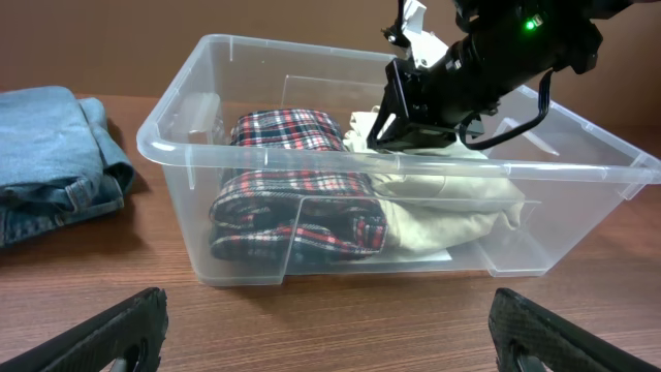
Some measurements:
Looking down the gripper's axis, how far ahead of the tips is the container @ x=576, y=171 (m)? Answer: 0.144
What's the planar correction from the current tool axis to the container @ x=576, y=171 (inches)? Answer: right 6.8, down 0.8
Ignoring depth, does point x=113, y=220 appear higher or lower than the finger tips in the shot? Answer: higher
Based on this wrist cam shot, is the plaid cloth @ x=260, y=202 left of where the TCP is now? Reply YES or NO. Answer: YES
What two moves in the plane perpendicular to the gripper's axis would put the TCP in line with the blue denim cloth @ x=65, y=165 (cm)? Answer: left 21.3, down 3.0
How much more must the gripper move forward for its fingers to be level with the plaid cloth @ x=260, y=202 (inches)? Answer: 4.7
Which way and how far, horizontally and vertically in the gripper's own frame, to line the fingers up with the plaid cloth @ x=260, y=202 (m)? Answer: left 0.045, down 0.032
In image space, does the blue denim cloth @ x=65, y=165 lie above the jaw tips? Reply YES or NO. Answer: YES
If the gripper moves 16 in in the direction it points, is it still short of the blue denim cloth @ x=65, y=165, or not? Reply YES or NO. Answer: NO
